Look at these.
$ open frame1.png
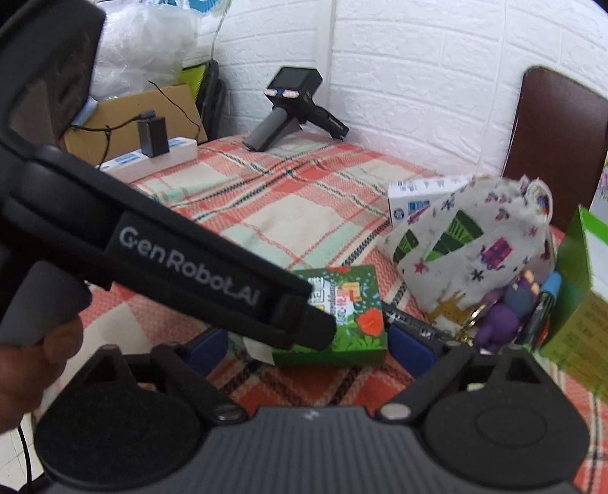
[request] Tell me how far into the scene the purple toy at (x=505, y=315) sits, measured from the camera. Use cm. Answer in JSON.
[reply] {"result_cm": 15.1}
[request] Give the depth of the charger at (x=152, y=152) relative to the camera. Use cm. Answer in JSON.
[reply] {"result_cm": 32.3}
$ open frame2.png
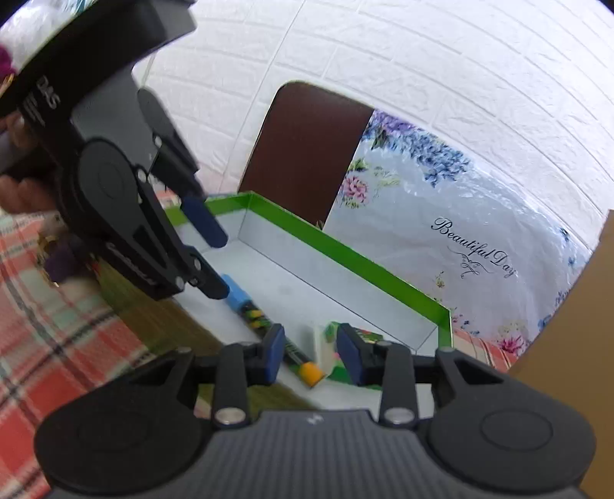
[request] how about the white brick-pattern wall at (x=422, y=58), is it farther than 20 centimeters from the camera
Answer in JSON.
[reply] {"result": true}
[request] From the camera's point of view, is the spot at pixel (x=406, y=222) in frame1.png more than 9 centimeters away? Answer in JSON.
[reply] {"result": true}
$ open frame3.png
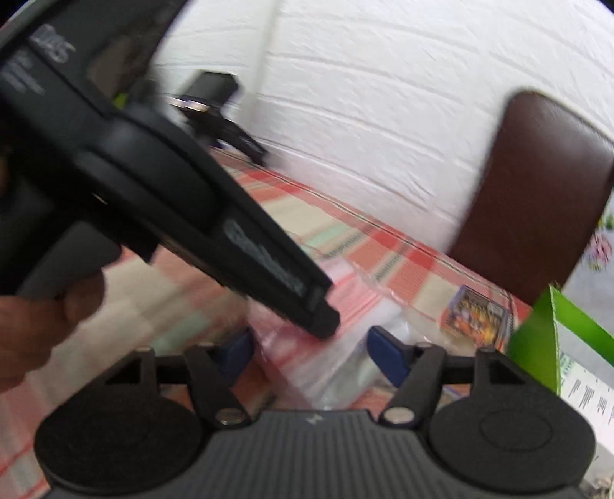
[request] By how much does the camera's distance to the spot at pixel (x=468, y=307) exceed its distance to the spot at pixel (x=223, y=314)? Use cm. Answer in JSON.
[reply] {"result_cm": 3.9}
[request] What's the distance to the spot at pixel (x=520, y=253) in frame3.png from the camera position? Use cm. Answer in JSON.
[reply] {"result_cm": 29.0}
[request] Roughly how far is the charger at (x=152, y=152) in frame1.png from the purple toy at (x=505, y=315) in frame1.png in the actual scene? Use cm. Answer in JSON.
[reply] {"result_cm": 42.7}
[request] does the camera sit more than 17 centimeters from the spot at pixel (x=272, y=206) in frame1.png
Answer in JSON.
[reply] {"result": true}
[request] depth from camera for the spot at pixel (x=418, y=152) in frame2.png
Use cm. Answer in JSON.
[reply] {"result_cm": 38.2}
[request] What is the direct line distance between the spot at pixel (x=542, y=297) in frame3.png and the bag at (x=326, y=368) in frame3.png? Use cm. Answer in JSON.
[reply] {"result_cm": 20.4}
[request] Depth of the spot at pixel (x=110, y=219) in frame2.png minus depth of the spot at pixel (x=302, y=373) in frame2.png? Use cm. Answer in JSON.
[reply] {"result_cm": -12.7}
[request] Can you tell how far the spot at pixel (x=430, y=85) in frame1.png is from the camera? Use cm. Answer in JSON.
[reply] {"result_cm": 38.6}
